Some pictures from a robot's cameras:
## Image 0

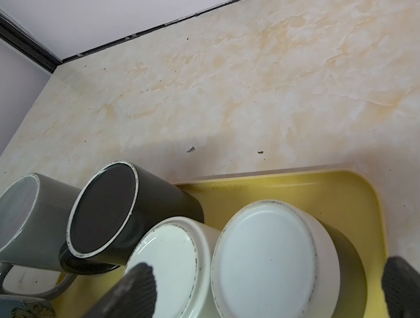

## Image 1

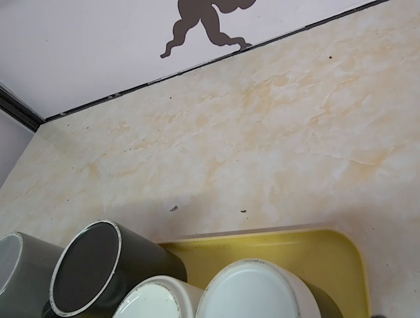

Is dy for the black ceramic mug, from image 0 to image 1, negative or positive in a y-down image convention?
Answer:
positive
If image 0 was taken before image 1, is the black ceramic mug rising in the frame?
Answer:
no
